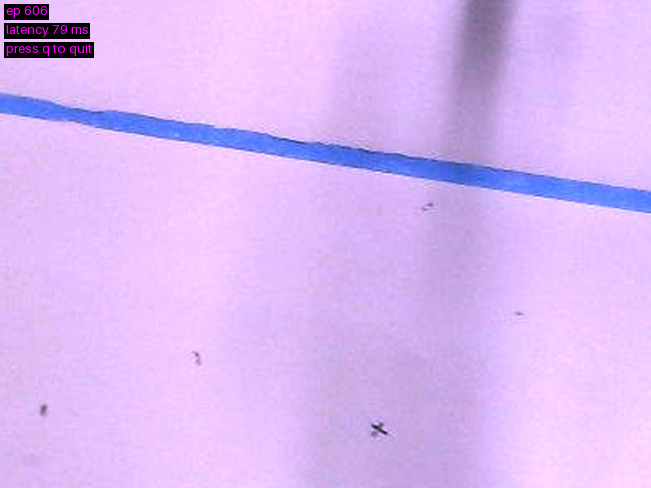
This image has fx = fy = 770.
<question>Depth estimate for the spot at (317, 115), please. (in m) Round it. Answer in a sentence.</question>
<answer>The camera is separated from the spot at (317, 115) by 0.37 metres.</answer>
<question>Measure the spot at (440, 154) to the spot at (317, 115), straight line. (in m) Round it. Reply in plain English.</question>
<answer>Straight-line distance, the spot at (440, 154) to the spot at (317, 115): 0.06 metres.</answer>
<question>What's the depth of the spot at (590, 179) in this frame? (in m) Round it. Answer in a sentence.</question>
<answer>The range from the camera to the spot at (590, 179) is 0.35 metres.</answer>
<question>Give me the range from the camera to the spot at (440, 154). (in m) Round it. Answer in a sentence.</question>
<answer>The estimated depth of the spot at (440, 154) from the camera is 0.36 metres.</answer>
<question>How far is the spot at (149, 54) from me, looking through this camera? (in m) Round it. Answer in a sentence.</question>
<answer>The estimated depth of the spot at (149, 54) from the camera is 0.39 metres.</answer>
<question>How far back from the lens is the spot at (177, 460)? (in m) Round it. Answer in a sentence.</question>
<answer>In this image, the depth of the spot at (177, 460) is roughly 0.38 metres.</answer>
